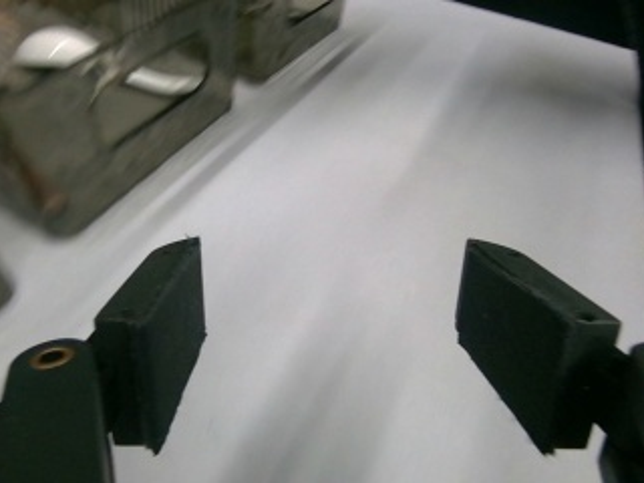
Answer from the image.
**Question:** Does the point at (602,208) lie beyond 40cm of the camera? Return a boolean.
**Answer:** false

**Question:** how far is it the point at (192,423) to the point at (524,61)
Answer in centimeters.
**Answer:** about 40.4cm

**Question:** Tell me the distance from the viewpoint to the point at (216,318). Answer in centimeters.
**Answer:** about 18.5cm

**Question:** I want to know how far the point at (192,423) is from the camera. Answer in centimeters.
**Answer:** about 15.7cm

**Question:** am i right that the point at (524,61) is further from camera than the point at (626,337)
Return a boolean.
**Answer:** true

